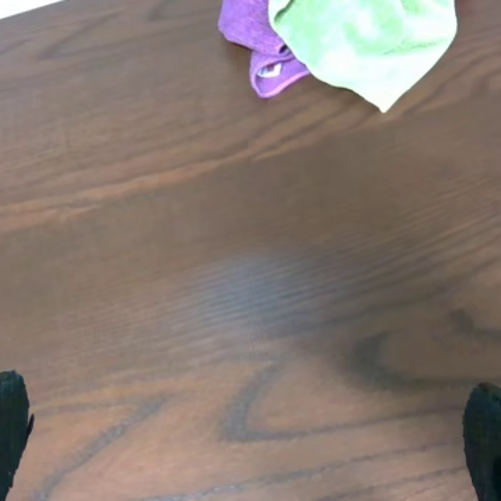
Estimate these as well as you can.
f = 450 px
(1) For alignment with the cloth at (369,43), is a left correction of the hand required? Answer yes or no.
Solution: no
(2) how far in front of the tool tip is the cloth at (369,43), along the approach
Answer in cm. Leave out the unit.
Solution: 38.9
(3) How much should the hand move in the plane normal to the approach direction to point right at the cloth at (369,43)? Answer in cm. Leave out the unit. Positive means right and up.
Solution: [11.4, 7.1]
